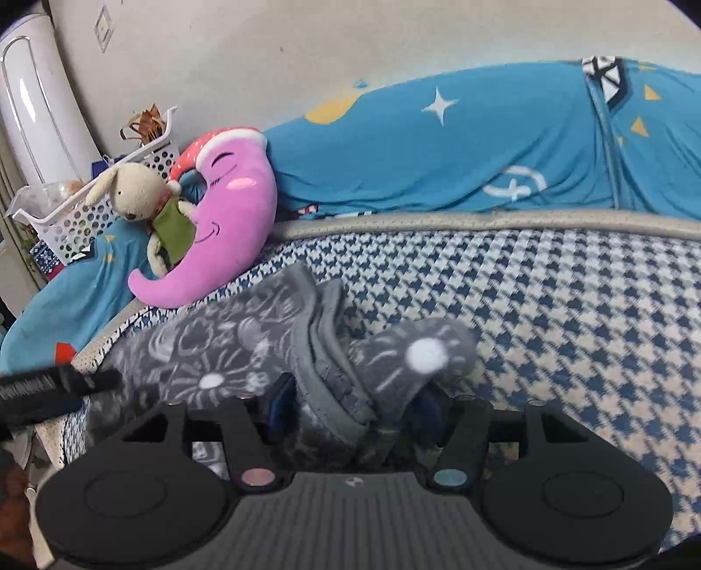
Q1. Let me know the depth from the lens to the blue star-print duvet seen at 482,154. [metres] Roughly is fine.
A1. It's roughly 0.32 metres from the lens.

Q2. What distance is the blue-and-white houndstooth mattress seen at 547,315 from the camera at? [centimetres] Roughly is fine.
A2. Estimated at 21 centimetres.

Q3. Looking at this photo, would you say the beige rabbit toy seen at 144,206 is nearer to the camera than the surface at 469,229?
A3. no

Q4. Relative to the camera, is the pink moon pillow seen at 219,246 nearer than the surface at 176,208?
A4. yes

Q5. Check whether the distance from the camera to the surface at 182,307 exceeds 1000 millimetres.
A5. no

